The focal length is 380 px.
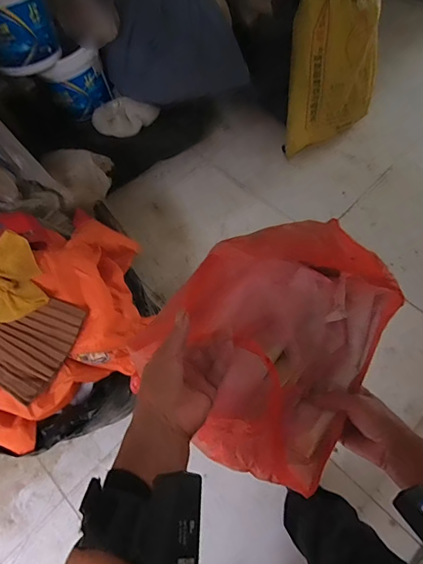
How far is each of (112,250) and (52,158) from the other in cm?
35.5

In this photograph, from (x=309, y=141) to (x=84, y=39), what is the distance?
880mm

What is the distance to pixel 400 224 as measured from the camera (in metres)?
1.38

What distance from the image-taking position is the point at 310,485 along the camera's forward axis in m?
0.43

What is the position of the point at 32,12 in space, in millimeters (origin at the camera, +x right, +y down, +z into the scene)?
(-498, -748, 995)

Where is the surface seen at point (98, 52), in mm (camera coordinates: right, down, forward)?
(-378, -767, 1217)

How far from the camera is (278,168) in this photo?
152.2 cm

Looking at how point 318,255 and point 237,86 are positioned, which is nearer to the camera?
point 318,255

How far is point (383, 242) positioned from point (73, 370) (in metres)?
1.11

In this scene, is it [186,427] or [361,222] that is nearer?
[186,427]

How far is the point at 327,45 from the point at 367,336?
3.847 ft

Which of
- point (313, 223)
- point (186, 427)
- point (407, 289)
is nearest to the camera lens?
point (186, 427)

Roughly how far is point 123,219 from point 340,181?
84.4cm

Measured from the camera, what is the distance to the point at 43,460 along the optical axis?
1.06 metres

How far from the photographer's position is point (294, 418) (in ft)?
1.52

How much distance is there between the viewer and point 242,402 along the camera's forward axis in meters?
0.46

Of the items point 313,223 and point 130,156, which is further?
point 130,156

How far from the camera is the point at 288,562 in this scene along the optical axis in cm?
94.0

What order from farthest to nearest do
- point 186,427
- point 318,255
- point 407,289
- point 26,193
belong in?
point 407,289, point 26,193, point 318,255, point 186,427

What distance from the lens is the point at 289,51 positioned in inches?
55.57

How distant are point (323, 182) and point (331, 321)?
3.691ft

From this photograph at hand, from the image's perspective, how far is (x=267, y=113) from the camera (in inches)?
61.21

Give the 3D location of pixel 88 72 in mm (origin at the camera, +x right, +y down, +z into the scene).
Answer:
(-412, -702, 1218)
